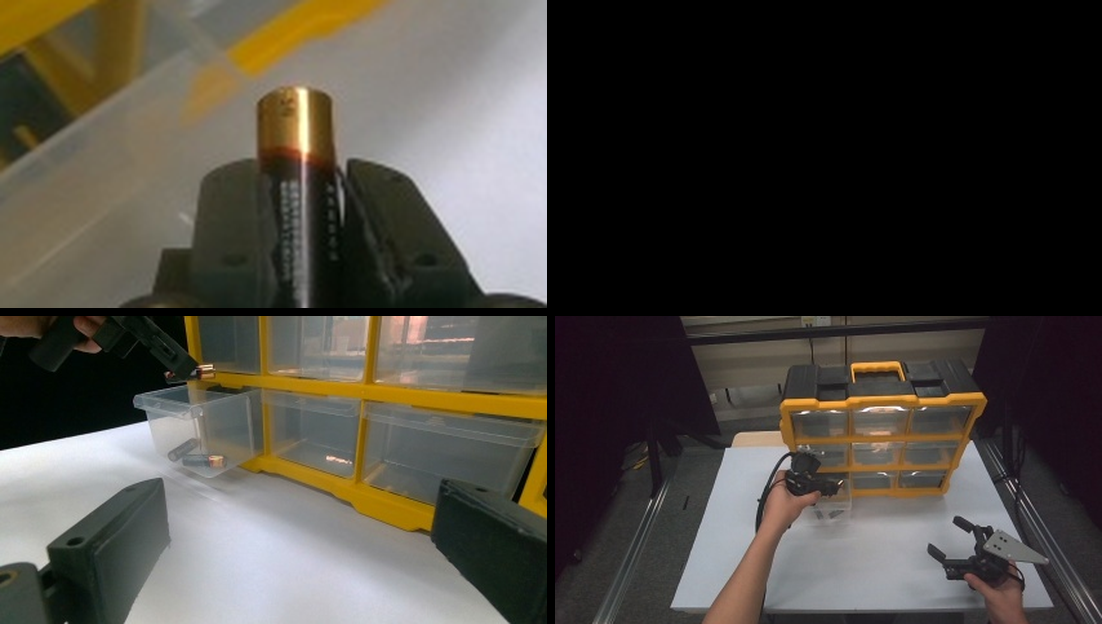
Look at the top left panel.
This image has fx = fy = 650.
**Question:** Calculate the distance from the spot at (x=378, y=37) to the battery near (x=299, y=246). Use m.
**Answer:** ~0.232 m

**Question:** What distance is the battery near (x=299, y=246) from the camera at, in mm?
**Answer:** ~91 mm

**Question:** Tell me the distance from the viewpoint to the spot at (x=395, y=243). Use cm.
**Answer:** ~7.9 cm

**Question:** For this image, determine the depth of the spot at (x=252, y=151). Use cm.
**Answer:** ~26.1 cm

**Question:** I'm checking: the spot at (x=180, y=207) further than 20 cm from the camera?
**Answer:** Yes

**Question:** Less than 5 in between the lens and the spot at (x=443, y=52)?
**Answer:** No

